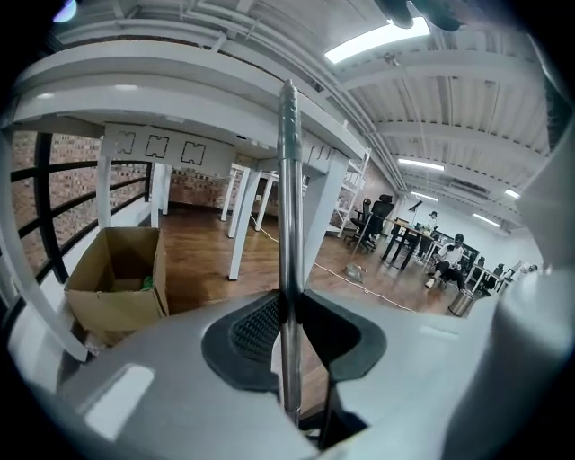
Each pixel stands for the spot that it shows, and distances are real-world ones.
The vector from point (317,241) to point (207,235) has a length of 118.3 cm.
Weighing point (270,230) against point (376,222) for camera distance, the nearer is point (270,230).
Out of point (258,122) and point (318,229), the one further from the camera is point (318,229).
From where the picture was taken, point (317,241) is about 27.8 cm away.
